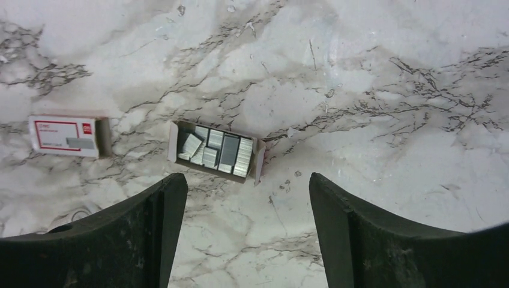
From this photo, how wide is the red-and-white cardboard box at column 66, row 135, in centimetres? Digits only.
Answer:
3.6
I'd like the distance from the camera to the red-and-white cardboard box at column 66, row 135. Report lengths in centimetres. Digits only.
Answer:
23.6
